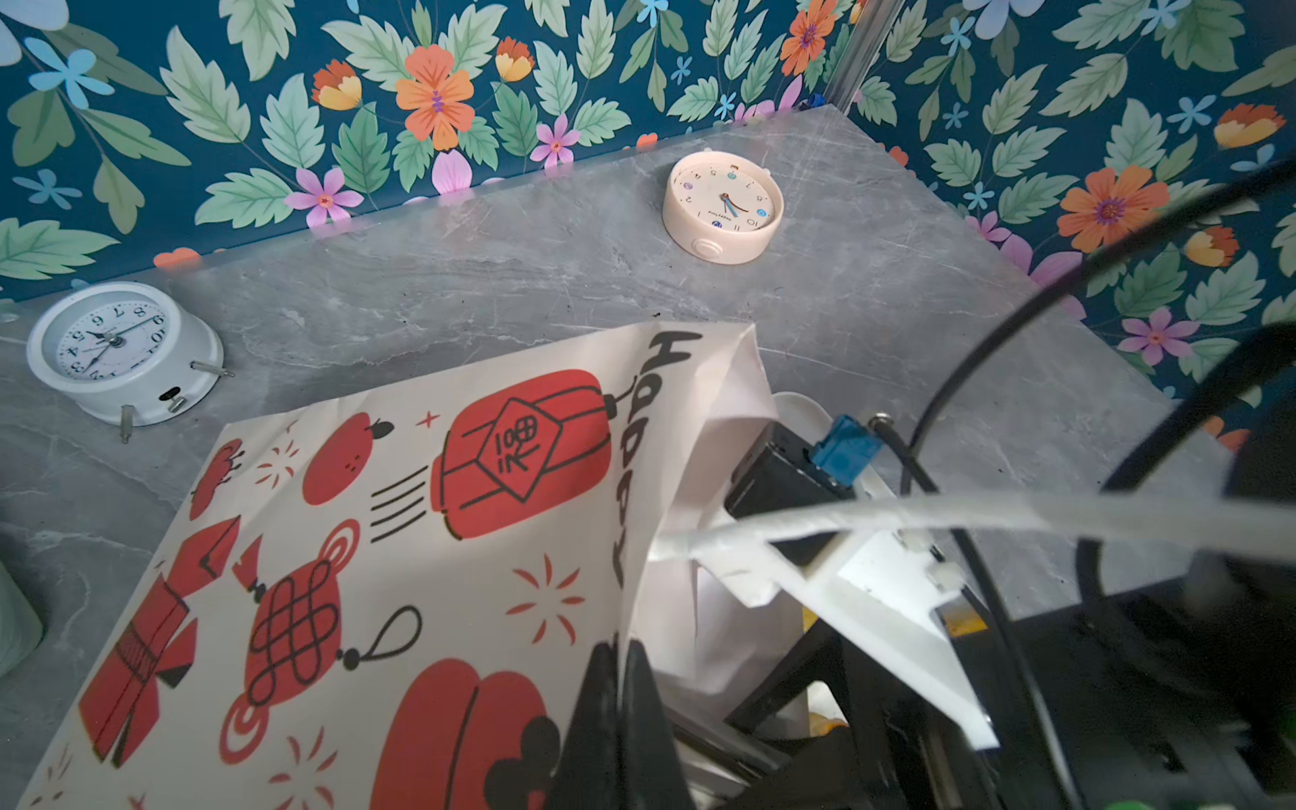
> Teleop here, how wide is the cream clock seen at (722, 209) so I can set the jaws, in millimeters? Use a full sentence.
The span of the cream clock seen at (722, 209) from edge to edge is 121 mm.
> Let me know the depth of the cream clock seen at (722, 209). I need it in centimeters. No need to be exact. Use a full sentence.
The camera is separated from the cream clock seen at (722, 209) by 47 cm.
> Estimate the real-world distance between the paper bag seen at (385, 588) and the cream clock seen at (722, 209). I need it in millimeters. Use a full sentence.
Measured point to point, the paper bag seen at (385, 588) and the cream clock seen at (722, 209) are 446 mm apart.
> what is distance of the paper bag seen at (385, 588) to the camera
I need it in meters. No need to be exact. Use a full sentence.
The z-distance from the camera to the paper bag seen at (385, 588) is 0.16 m.
